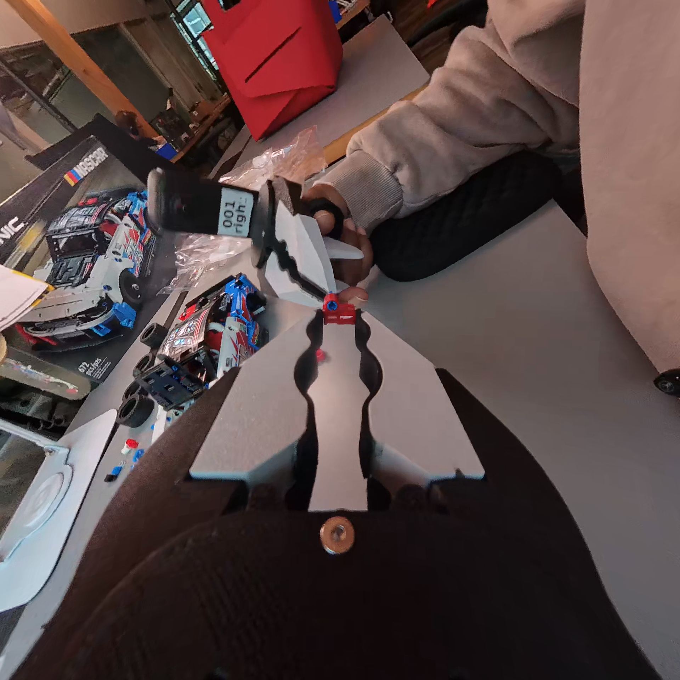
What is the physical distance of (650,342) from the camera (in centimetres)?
15.3

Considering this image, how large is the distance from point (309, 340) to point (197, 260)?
0.548m

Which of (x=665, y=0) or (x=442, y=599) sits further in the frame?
(x=665, y=0)

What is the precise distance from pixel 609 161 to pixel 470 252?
0.114m

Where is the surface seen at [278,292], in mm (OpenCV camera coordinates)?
(-45, -35, 210)

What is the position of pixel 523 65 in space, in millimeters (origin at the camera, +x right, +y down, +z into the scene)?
(144, -214, 223)

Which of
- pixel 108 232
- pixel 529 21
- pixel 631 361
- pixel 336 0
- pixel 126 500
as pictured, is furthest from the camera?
pixel 336 0

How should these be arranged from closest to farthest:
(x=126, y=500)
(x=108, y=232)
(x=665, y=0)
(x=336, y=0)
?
(x=126, y=500) → (x=665, y=0) → (x=108, y=232) → (x=336, y=0)

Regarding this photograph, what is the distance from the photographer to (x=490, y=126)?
0.262 metres

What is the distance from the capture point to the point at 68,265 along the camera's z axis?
0.493 m

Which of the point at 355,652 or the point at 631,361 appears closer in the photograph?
the point at 355,652

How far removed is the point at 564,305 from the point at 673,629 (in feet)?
0.549

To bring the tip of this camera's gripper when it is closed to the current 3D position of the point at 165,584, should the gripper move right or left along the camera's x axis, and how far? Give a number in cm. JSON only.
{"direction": "left", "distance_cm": 2.7}

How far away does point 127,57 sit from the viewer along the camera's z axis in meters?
4.225

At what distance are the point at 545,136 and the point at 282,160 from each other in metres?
0.413

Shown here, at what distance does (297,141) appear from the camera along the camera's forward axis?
0.529 metres

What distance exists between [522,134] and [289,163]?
37.1 centimetres

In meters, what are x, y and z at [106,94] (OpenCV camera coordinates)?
(-2.553, -2.688, 3.118)

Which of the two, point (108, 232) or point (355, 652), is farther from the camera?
point (108, 232)

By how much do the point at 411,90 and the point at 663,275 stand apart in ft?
1.788

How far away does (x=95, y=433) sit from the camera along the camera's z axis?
42.8 cm

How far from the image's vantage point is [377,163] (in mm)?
274

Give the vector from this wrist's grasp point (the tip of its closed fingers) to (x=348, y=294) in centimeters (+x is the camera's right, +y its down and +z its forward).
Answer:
(0.7, -2.1, 6.6)

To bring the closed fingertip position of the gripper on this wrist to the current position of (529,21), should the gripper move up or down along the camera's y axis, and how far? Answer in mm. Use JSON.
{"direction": "up", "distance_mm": 210}

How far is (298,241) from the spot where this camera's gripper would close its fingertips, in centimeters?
6.0

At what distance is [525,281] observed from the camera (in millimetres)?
227

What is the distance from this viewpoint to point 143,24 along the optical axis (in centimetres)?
444.0
